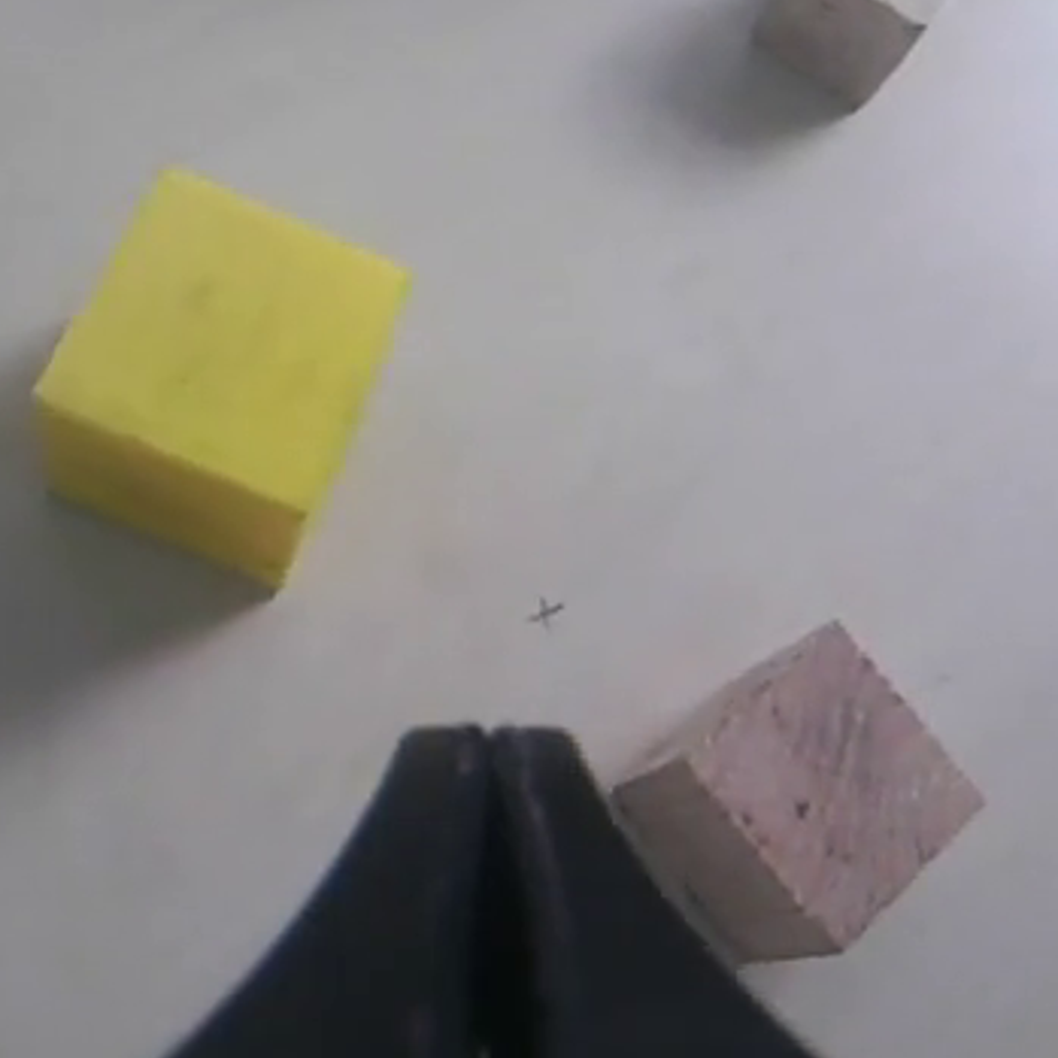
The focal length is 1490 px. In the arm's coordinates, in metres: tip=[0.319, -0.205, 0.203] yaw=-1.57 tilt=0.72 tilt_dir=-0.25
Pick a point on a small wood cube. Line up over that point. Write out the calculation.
Small wood cube: pixel (804, 795)
Spot straight below the gripper: (269, 914)
Gap right in the image ≈ 0.105 m
Gap up in the image ≈ 0.024 m
Image right, in the arm's axes = (cos(yaw), sin(yaw)) = (cos(-1.57), sin(-1.57)) = (0.001, -1.000)
Image up, in the arm's axes = (-sin(yaw), cos(yaw)) = (1.000, 0.001)
Move = gap right * image right + gap up * image up = 0.105 * (0.001, -1.000) + 0.024 * (1.000, 0.001) = (0.024, -0.105) m
Target = tip + move = (0.319, -0.205) + (0.024, -0.105) = (0.343, -0.310) m
Distance to move = sqrt(0.024^2 + (-0.105)^2) = 0.108 m
Lined up already (within 0.02 m)? 0.108 >= 0.02, so no
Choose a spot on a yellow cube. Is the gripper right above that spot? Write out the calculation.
Yellow cube: pixel (198, 401)
Spot straight below the gripper: (269, 914)
Gap right in the image ≈ -0.024 m
Gap up in the image ≈ 0.097 m
Image right, in the arm's axes = (cos(yaw), sin(yaw)) = (cos(-1.57), sin(-1.57)) = (0.001, -1.000)
Image up, in the arm's axes = (-sin(yaw), cos(yaw)) = (1.000, 0.001)
Move = gap right * image right + gap up * image up = -0.024 * (0.001, -1.000) + 0.097 * (1.000, 0.001) = (0.097, 0.024) m
Target = tip + move = (0.319, -0.205) + (0.097, 0.024) = (0.416, -0.181) m
Distance to move = sqrt(0.097^2 + 0.024^2) = 0.100 m
Lined up (within 0.02 m)? 0.100 >= 0.02, so no
